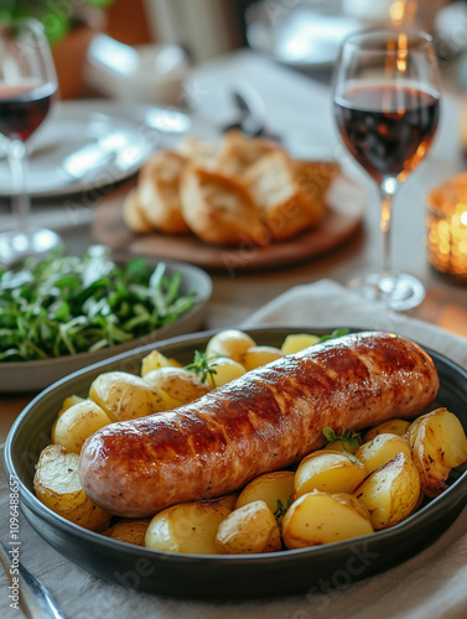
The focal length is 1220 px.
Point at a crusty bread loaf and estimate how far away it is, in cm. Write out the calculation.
Position in the image: (281, 196)
Edges: (261, 157), (301, 230)
Size in pixels = sqrt((301 - 261)^2 + (230 - 157)^2) = 83 px
True size ≈ 7.3 cm
Depth = focal length * true size / size in pixels = 1220 * 7.3 / 83 = 107.3 cm
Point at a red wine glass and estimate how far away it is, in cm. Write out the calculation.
Position in the image: (388, 133)
Edges: (388, 29), (393, 308)
Size in pixels = sqrt((393 - 388)^2 + (308 - 29)^2) = 279 px
True size ≈ 21.4 cm
Depth = focal length * true size / size in pixels = 1220 * 21.4 / 279 = 93.6 cm
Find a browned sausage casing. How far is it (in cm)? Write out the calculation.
Position in the image: (255, 424)
Edges: (84, 488), (429, 357)
Size in pixels = sqrt((429 - 84)^2 + (488 - 357)^2) = 369 px
True size ≈ 20.8 cm
Depth = focal length * true size / size in pixels = 1220 * 20.8 / 369 = 68.8 cm
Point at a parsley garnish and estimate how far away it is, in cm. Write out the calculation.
Position in the image: (203, 365)
Edges: (193, 358), (214, 374)
Size in pixels = sqrt((214 - 193)^2 + (374 - 358)^2) = 26 px
True size ≈ 1.7 cm
Depth = focal length * true size / size in pixels = 1220 * 1.7 / 26 = 79.8 cm
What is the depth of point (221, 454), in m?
0.669
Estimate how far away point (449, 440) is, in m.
0.709
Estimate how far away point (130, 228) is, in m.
1.113
